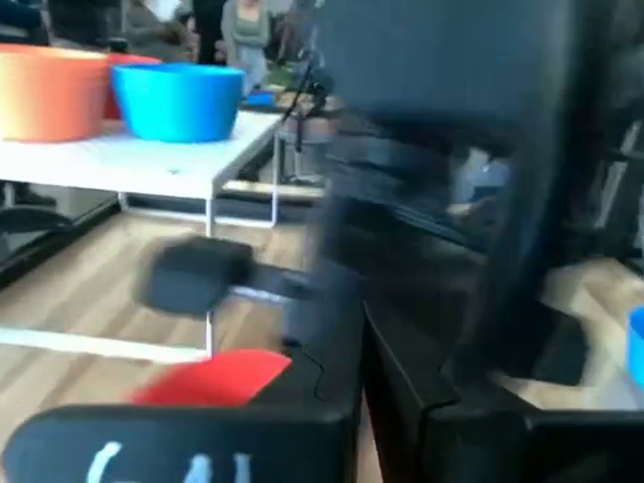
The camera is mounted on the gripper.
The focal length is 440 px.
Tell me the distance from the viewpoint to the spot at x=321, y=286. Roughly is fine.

~14 cm

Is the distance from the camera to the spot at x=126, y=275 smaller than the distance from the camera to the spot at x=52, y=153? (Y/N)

N

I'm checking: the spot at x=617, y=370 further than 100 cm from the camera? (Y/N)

N

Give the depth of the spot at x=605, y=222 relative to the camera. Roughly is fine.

~63 cm

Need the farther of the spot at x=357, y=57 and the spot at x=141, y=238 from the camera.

the spot at x=141, y=238

